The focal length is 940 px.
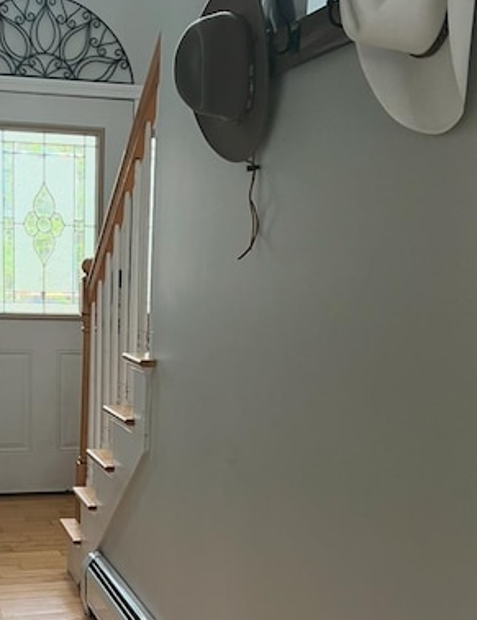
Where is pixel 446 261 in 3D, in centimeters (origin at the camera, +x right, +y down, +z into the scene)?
(29, -6, 140)

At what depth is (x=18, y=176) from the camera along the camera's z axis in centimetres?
506

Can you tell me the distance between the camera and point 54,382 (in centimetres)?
516

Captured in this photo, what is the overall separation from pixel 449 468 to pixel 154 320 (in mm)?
1602

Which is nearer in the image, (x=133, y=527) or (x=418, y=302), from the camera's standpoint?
(x=418, y=302)

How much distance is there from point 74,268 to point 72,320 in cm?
28

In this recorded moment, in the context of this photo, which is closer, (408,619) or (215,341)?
(408,619)

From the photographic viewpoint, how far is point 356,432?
1622 millimetres

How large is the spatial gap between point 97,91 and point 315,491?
12.4 ft

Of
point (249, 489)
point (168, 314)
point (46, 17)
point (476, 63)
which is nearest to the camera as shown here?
point (476, 63)

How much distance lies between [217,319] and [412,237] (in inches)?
35.1

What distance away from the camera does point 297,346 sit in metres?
1.87

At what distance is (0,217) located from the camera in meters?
5.01

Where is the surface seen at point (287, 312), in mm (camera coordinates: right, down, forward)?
(97, 8, 1934)

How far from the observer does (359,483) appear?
5.25ft

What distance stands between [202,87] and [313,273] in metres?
0.54

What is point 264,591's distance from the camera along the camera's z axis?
197cm

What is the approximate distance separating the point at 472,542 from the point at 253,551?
0.84 meters

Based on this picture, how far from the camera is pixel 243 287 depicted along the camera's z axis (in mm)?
2177

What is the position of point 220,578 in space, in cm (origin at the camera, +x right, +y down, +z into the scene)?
(-4, 65, 223)

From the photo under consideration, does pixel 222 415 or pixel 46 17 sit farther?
pixel 46 17

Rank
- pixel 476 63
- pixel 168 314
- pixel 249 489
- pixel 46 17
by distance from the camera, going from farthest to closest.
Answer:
pixel 46 17 → pixel 168 314 → pixel 249 489 → pixel 476 63

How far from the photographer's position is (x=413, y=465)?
1445 mm
